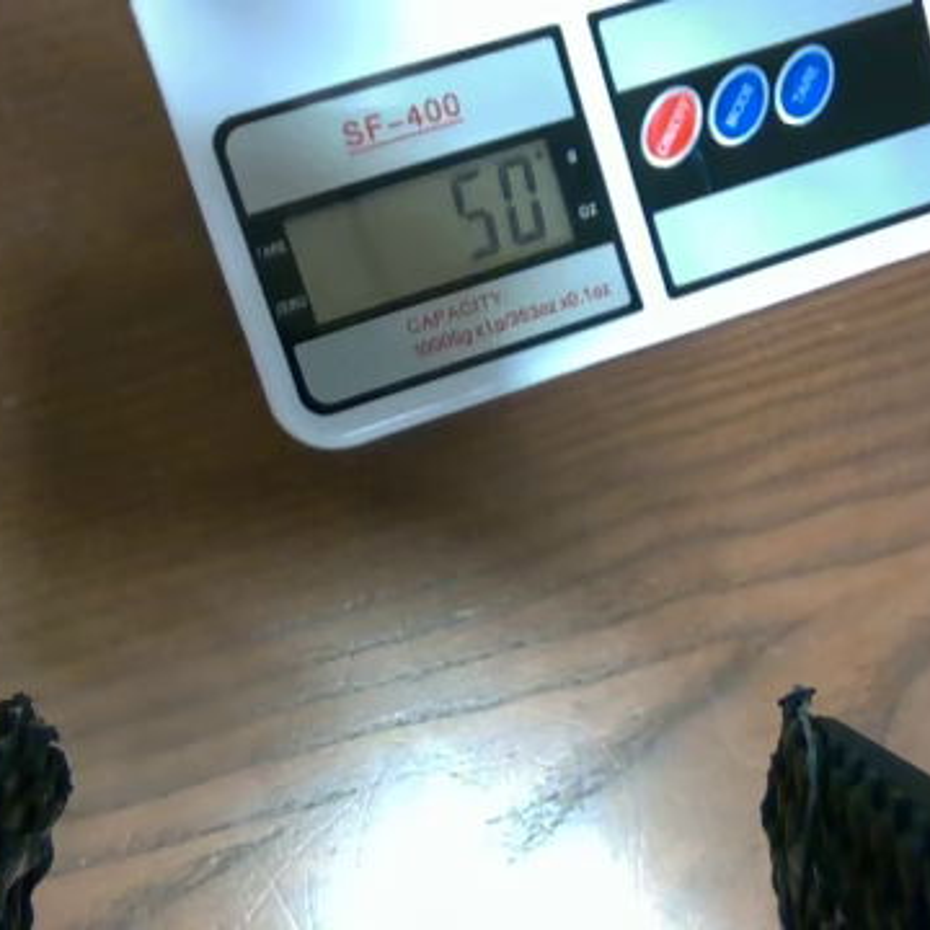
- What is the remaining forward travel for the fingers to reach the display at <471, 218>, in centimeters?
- 8.8 centimeters
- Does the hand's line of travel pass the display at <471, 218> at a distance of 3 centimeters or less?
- No
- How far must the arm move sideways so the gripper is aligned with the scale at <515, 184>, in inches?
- 0.7 inches right
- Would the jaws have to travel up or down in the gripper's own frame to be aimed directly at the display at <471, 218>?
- Up
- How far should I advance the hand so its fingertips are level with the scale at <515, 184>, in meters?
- 0.091 meters
